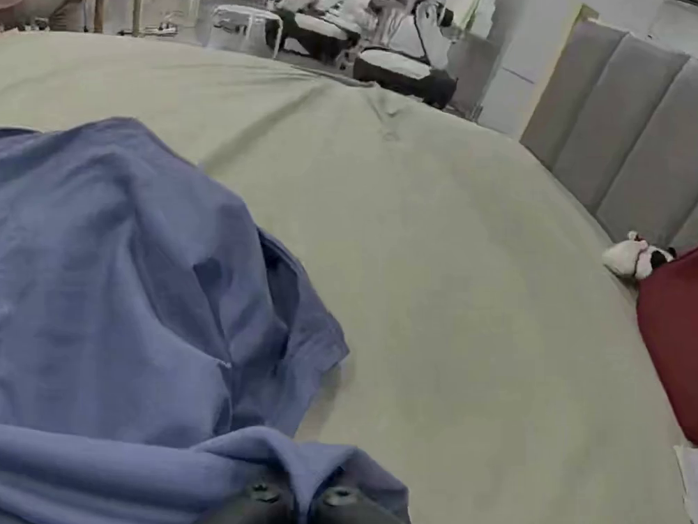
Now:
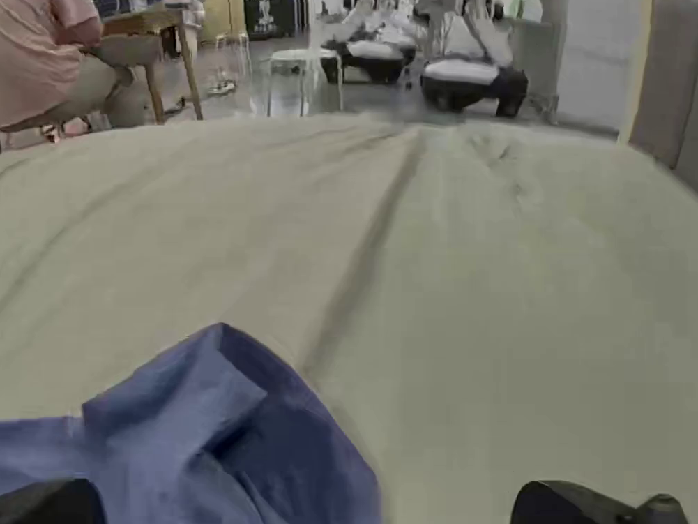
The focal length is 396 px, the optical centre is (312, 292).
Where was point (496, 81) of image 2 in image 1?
[426, 80]
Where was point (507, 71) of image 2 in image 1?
[439, 74]
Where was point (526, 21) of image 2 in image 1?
[473, 36]
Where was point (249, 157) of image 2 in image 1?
[173, 68]
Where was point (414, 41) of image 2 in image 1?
[361, 29]
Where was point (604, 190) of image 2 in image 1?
[475, 158]
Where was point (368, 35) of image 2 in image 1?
[318, 12]
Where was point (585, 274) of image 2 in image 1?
[428, 194]
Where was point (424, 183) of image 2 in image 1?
[314, 113]
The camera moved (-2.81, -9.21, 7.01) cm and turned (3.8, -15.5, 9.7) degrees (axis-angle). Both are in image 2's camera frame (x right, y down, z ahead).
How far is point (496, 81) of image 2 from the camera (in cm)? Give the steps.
In image 1: (426, 80)
Lens distortion: too large to triangulate
Depth ≈ 205.3 cm
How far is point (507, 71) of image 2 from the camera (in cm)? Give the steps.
In image 1: (439, 74)
Lens distortion: too large to triangulate
Depth ≈ 206.3 cm
